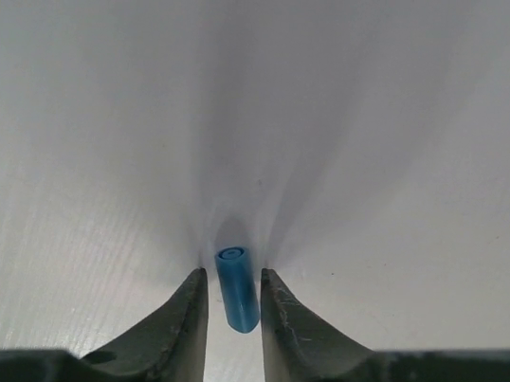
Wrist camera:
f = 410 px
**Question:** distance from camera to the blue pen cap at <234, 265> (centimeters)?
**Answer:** 14.4 cm

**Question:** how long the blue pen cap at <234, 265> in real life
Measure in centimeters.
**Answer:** 3.3 cm

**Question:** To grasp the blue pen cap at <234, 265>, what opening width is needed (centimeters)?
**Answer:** 1.2 cm

